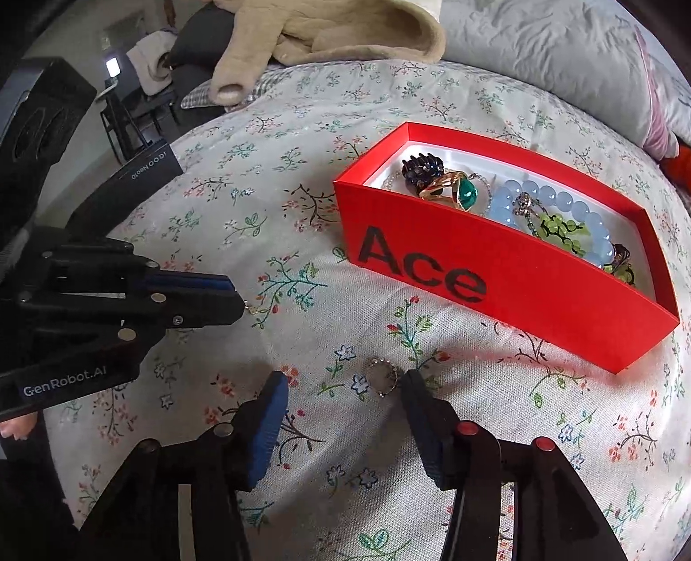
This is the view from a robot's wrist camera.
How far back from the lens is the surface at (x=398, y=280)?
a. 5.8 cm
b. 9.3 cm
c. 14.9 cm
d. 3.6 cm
c
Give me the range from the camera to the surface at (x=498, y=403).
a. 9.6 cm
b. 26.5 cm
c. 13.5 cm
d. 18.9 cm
a
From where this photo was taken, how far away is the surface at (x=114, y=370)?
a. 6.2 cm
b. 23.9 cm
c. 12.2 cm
a
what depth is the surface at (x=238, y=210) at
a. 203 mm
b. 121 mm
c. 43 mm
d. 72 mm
a
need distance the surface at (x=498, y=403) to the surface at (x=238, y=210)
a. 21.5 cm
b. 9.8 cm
a
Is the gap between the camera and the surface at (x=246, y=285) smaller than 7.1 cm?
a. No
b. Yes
a
